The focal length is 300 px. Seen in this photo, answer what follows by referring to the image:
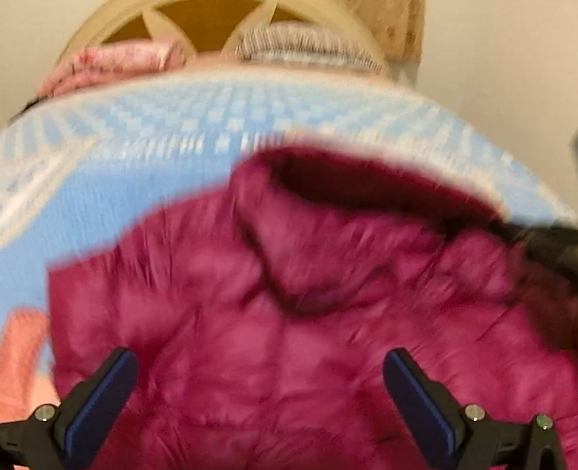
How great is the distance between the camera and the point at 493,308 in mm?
179

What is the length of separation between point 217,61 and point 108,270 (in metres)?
1.17

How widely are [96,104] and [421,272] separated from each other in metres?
0.75

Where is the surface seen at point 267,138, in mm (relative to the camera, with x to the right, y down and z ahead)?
(-28, -134, 389)

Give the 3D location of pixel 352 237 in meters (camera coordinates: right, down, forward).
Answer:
(0.042, 0.001, 0.191)

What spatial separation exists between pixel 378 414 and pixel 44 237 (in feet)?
0.97

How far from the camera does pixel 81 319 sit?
11.3cm

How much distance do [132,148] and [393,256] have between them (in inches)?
13.60

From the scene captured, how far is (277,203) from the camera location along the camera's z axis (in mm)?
185

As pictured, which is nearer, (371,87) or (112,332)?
(112,332)

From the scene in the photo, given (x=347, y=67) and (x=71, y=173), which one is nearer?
(x=71, y=173)

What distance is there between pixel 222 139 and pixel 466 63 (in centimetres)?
184.1

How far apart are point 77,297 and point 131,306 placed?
0.111 ft

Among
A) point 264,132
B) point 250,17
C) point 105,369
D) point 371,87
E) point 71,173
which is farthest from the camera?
point 250,17

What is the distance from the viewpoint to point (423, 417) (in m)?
0.07

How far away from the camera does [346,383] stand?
0.423ft

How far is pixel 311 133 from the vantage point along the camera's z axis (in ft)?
1.37

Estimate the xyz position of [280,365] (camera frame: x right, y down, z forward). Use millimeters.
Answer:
(-3, 61, 127)

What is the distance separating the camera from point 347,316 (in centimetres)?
16.0

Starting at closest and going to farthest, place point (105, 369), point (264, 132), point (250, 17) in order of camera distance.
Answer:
point (105, 369) < point (264, 132) < point (250, 17)

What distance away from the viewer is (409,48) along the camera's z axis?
4.230 ft

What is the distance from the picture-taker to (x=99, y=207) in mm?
238
